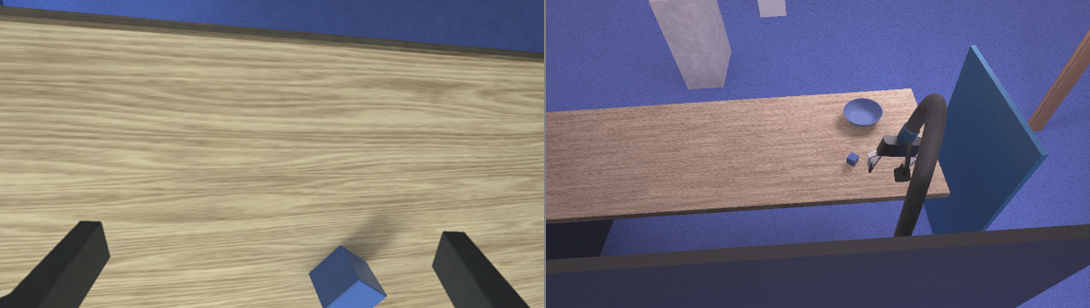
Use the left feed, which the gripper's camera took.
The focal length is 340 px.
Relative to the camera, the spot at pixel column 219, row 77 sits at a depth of 159 millimeters.
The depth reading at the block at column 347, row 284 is 212 millimeters.
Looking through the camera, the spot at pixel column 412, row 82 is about 185 millimeters away.
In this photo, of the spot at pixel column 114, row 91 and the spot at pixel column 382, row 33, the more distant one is the spot at pixel column 382, row 33.
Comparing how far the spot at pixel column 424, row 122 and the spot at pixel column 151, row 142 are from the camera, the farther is the spot at pixel column 424, row 122.
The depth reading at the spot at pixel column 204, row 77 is 158 millimeters.
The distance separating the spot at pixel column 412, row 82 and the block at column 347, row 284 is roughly 128 millimeters.
